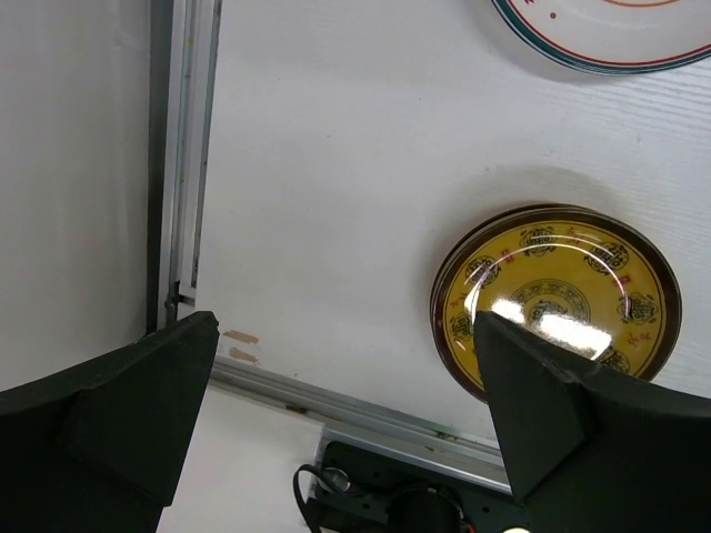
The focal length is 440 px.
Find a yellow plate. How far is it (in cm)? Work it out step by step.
Location: (567, 271)
Edge pixels: (432, 311), (675, 282)
Span in pixels = sqrt((675 - 432)^2 + (311 - 282)^2) = 245 px
Real span ≈ 14.8 cm
Distance = focal length * real span / span in pixels = 440 * 14.8 / 245 = 26.6 cm
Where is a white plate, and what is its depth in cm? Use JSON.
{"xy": [611, 33], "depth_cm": 24.1}
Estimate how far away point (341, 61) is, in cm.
28.2
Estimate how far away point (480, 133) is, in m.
0.28
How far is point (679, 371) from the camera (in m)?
0.31
